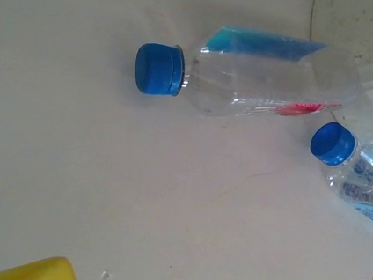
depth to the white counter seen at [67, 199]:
215 mm
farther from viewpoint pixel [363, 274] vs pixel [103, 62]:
pixel [363, 274]
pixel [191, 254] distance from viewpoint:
243 mm
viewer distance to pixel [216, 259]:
250 mm
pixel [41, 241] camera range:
207 mm
